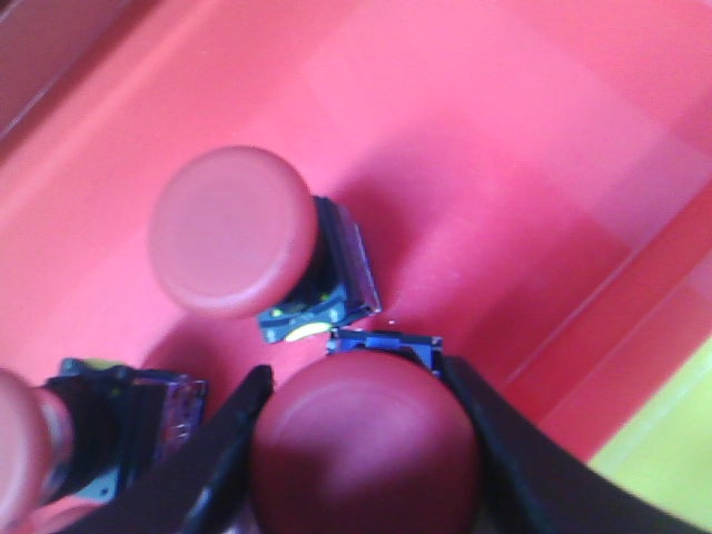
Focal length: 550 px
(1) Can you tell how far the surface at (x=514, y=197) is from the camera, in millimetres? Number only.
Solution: 177
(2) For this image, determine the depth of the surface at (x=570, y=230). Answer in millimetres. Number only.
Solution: 171
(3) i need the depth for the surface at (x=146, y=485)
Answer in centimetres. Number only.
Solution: 7.2
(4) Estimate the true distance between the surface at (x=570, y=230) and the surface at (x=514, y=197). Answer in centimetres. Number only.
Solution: 2.0
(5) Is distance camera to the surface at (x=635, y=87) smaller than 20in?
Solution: yep
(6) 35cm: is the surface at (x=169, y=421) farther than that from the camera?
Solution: nope
